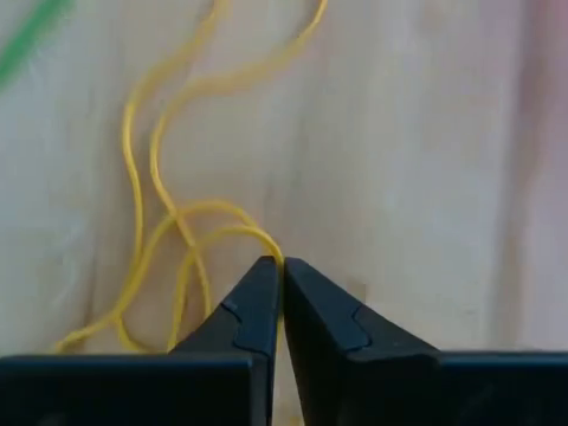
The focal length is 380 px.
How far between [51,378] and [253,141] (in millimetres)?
96

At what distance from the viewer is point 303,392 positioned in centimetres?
8.6

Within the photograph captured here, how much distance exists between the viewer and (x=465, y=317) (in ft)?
0.44

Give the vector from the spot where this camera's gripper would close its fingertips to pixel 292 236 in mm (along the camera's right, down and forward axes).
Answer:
(2, -11, 13)

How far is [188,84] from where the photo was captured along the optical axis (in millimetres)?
116

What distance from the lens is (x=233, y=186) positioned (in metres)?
0.12

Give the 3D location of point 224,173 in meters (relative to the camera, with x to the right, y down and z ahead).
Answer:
(-0.019, -0.012, 0.119)

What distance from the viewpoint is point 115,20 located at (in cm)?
11.2

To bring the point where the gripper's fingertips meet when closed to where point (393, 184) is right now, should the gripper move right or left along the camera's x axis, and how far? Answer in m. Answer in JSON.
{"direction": "right", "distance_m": 0.034}

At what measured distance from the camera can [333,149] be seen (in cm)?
12.4

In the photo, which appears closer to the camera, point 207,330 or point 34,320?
point 207,330

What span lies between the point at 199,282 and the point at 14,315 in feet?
0.19

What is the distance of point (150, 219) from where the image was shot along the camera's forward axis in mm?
115

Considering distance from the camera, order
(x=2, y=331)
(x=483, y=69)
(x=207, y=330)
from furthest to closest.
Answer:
(x=483, y=69) > (x=2, y=331) > (x=207, y=330)

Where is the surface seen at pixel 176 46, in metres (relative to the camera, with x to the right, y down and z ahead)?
(-0.033, -0.051, 0.115)

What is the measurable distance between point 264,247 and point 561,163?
104 millimetres

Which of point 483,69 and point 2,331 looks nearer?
point 2,331

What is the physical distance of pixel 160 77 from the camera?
0.377ft

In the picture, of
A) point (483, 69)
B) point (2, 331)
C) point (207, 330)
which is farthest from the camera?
point (483, 69)

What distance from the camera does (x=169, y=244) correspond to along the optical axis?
11.6cm

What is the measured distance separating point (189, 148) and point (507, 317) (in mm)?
118

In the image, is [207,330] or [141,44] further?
[141,44]

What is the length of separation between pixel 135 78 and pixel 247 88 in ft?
0.11

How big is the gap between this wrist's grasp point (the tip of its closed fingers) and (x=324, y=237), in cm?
2.1

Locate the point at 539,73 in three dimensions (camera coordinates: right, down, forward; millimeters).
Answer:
(84, -46, 134)

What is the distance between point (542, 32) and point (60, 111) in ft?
0.52

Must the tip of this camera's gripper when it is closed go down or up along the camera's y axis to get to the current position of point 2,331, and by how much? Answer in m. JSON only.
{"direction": "down", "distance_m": 0.018}
